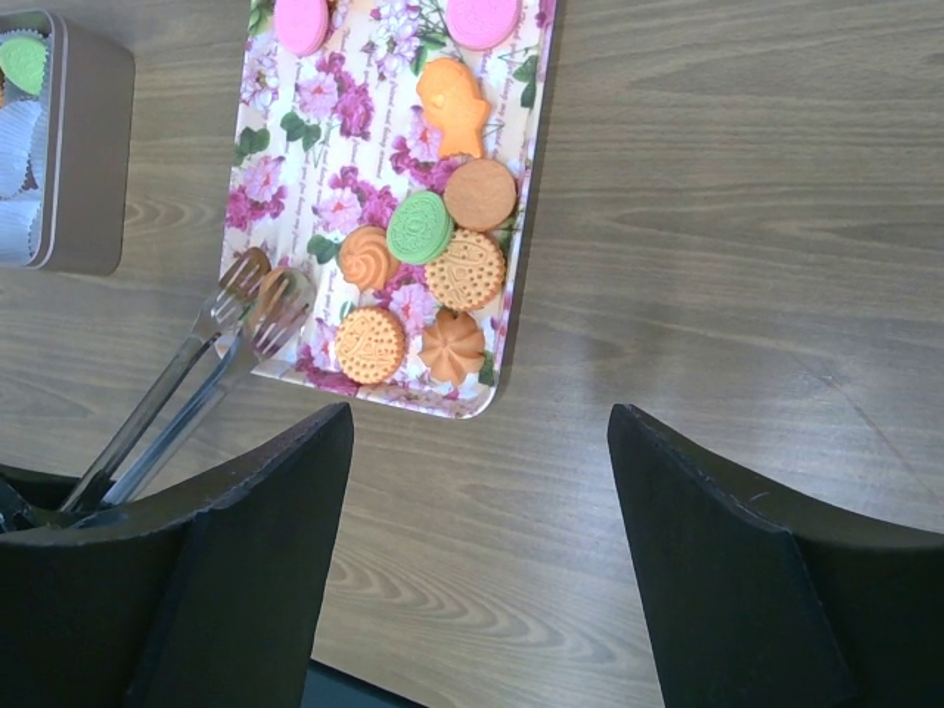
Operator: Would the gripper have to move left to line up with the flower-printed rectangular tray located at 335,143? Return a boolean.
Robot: true
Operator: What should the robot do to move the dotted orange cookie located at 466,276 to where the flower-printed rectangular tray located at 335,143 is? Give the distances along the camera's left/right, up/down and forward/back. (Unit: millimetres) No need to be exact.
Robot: left by 87, up by 93, forward by 43
